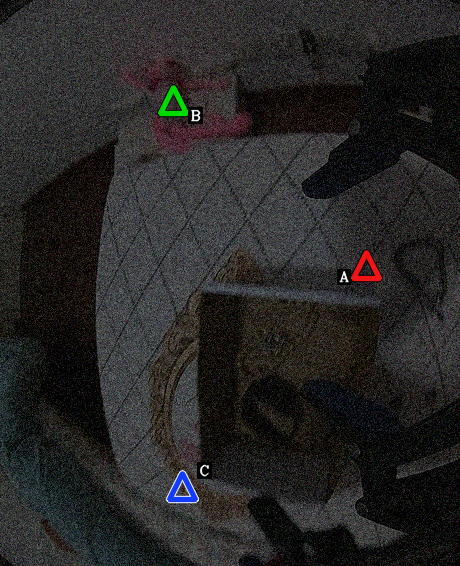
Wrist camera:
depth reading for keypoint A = 18.6 centimeters
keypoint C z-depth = 25.8 centimeters
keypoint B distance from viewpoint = 51.2 centimeters
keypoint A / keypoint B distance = 66.9 centimeters
